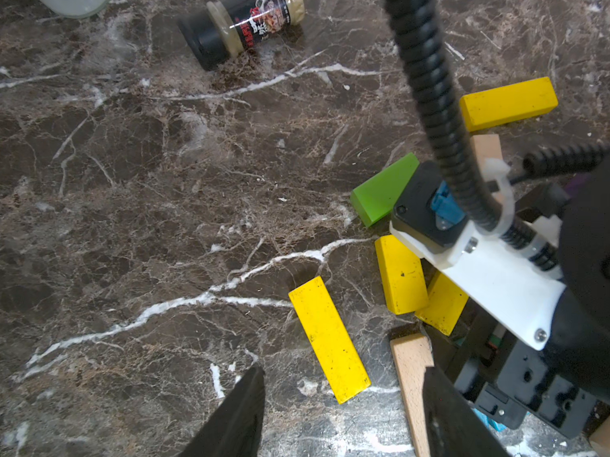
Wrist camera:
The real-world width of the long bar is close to 2.9 centimeters.
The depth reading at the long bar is 21.5 centimeters.
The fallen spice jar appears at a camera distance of 23.3 centimeters.
